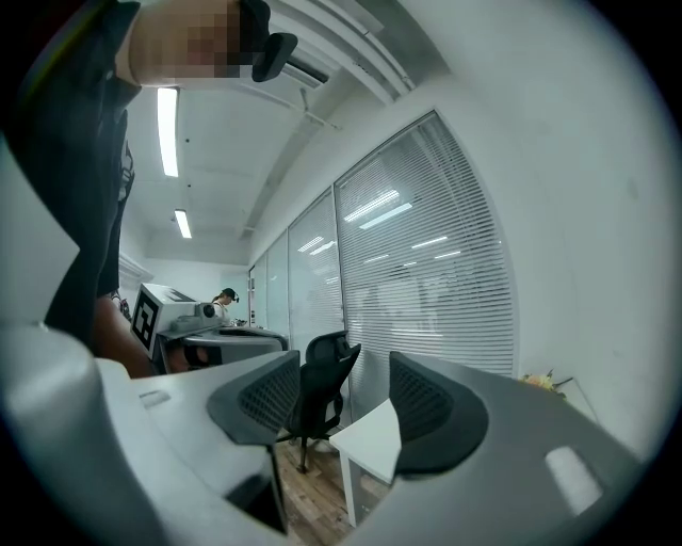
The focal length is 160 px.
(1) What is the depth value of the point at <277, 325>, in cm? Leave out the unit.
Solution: 254.5
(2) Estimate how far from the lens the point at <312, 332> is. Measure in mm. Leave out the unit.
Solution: 1697
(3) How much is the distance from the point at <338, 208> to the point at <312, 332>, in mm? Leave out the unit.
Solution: 1335
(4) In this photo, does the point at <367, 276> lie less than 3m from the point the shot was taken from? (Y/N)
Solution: Y.
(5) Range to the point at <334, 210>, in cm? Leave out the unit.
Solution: 155.3
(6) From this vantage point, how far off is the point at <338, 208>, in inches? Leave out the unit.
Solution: 60.3
